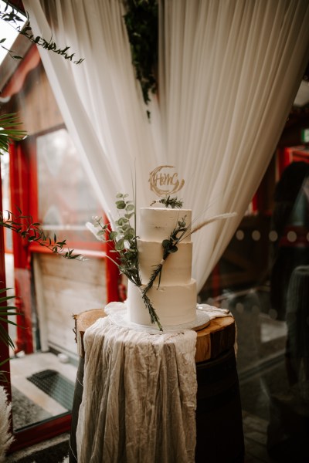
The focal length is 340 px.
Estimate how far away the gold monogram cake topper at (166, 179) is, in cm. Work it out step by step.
Endpoints: (148, 181), (184, 181)
Actual size ≈ 16.4 cm
Size in the image = 184 - 148 = 36 px
Depth = focal length · actual size / size in the image = 340 · 16.4 / 36 = 154.9 cm
